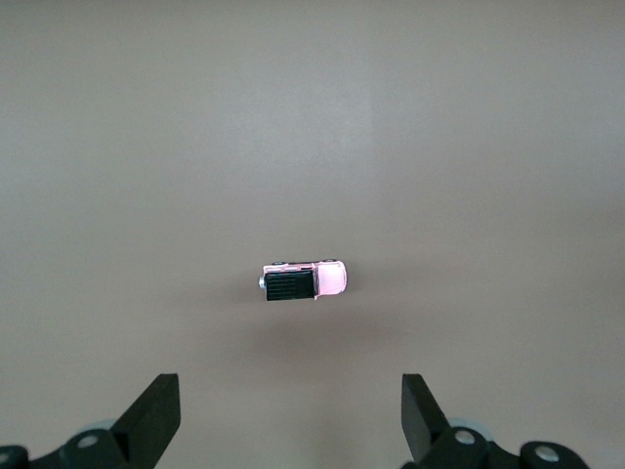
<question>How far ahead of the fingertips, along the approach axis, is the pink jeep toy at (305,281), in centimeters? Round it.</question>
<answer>39</answer>
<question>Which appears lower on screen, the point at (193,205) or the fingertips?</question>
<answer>the fingertips</answer>
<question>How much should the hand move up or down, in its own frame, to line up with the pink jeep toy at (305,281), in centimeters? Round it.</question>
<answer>down 4</answer>
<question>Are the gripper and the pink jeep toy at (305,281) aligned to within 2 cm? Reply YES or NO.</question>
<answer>NO</answer>
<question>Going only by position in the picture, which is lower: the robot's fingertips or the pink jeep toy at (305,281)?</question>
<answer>the robot's fingertips</answer>
